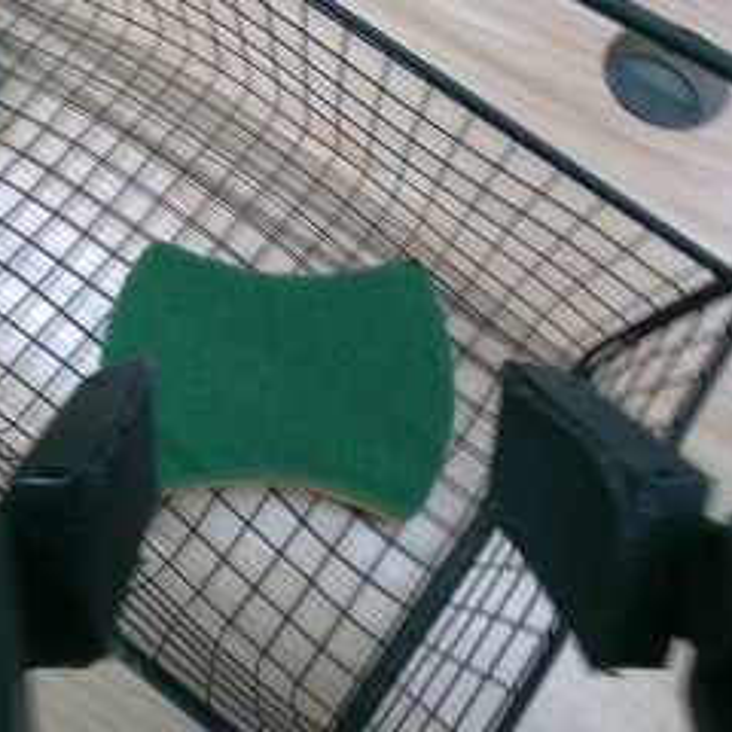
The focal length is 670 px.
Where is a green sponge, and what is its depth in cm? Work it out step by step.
Position in the image: (306, 394)
Edge pixels: (272, 482), (285, 275)
Size in pixels = √((285 − 272)² + (482 − 275)²) = 207 px
Physical size ≈ 5.9 cm
Distance from the camera = focal length × physical size / size in pixels = 670 × 5.9 / 207 = 19.1 cm
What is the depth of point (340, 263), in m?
0.226
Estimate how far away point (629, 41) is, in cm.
26.3
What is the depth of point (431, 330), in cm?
19.0
